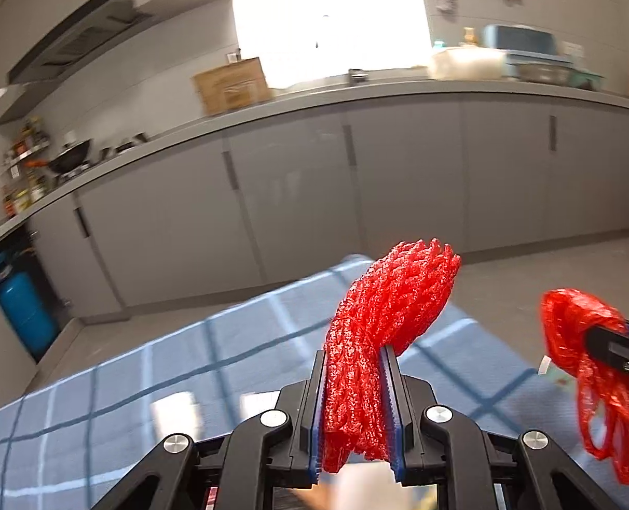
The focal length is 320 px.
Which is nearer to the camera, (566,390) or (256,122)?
(566,390)

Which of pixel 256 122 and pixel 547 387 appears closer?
pixel 547 387

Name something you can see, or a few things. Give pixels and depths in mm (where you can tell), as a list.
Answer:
- bunched red foam net (391, 310)
- red plastic bag (599, 383): 109 mm
- blue checked tablecloth (147, 383): 352 mm

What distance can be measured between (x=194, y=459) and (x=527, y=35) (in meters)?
1.823

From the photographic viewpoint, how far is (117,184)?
114.4 cm

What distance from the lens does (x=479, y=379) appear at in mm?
265

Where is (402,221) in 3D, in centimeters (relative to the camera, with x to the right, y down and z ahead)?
(33.2, -13.2, 118.4)

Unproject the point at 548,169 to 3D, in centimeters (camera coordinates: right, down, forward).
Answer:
(94.2, -37.6, 102.3)

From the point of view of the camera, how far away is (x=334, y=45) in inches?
52.10

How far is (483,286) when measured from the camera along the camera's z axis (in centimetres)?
113.1

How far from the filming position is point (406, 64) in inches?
53.98

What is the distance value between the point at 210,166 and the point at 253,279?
49.5 cm

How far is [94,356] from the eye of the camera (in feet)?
4.171

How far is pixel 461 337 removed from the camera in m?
0.321

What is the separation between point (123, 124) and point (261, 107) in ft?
3.734

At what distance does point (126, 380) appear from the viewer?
1.187 feet

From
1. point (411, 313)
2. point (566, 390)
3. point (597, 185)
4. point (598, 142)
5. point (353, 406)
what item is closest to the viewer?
point (353, 406)

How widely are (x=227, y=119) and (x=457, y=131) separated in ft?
2.656
